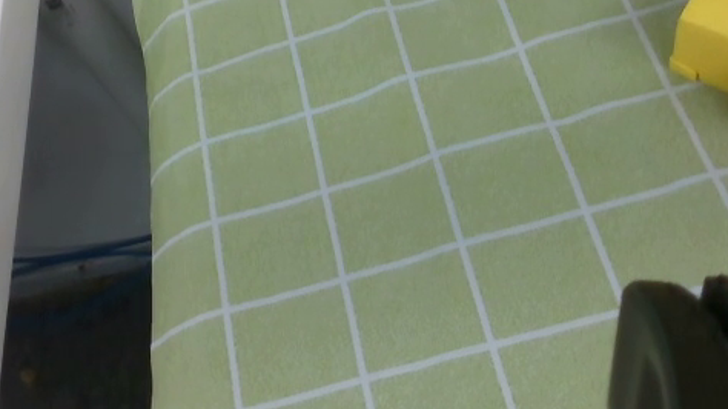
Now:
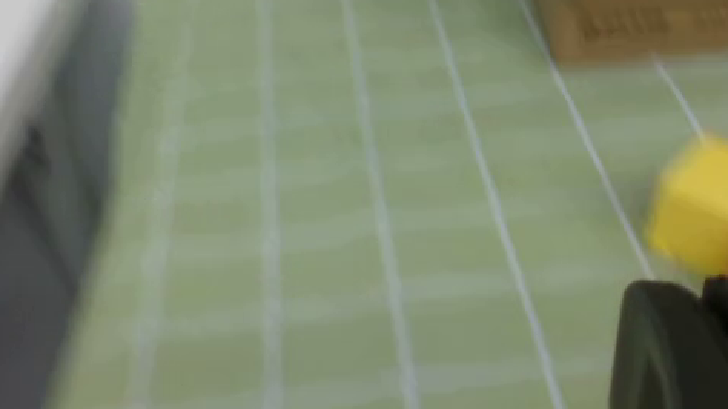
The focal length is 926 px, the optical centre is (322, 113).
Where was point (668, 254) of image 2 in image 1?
[689, 71]
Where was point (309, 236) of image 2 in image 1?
[339, 97]
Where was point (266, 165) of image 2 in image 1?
[282, 23]
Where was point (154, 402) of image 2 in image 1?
[227, 286]
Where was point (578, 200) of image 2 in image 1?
[597, 22]
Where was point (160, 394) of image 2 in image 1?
[231, 278]
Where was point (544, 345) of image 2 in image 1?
[577, 184]
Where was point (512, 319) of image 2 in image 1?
[544, 161]
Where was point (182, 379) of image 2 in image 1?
[247, 261]
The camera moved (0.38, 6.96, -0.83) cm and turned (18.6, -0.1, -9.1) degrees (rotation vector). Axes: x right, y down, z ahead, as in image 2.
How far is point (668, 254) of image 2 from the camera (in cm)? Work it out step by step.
Same point in image 1: (689, 71)
Lens distortion: small
Without the rotation = (689, 71) rotated by (-18.6, 0.1, 9.1) degrees = (687, 441)
Parallax in y = 441 - 254 = 187 px
Pixels from centre = 441 - 113 = 328 px
Depth = (focal length × move down - pixels from centre × move ahead) / parallax = (926 × 6.96 - 328 × (-0.83)) / 187 = (6444.96 - (-272.24)) / 187 = 6717.2 / 187 = 35.9 cm
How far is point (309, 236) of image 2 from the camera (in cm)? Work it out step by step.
Same point in image 1: (339, 97)
Lens distortion: small
Without the rotation = (339, 97) rotated by (-18.6, 0.1, 9.1) degrees = (319, 409)
Parallax in y = 409 - 236 = 173 px
Pixels from centre = 409 - 113 = 296 px
Depth = (focal length × move down - pixels from centre × move ahead) / parallax = (926 × 6.96 - 296 × (-0.83)) / 173 = (6444.96 - (-245.68)) / 173 = 6690.64 / 173 = 38.7 cm
